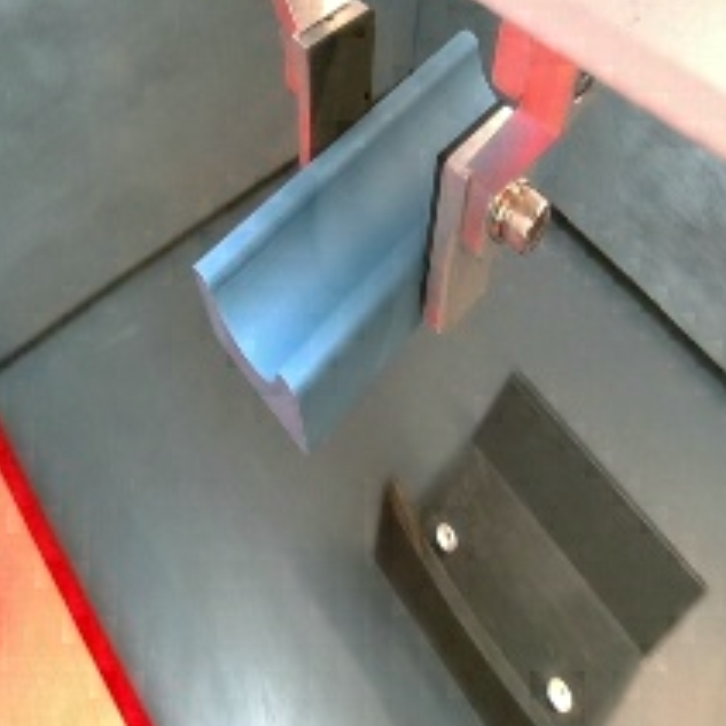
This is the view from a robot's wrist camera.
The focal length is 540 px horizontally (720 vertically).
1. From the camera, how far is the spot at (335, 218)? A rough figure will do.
Somewhere near 14 centimeters.
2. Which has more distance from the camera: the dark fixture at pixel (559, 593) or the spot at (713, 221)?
The spot at (713, 221), by depth.
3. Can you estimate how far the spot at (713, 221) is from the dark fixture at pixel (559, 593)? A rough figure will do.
Around 21 centimeters.
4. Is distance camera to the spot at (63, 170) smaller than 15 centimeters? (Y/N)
N.
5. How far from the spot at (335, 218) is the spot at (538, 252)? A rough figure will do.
Close to 28 centimeters.
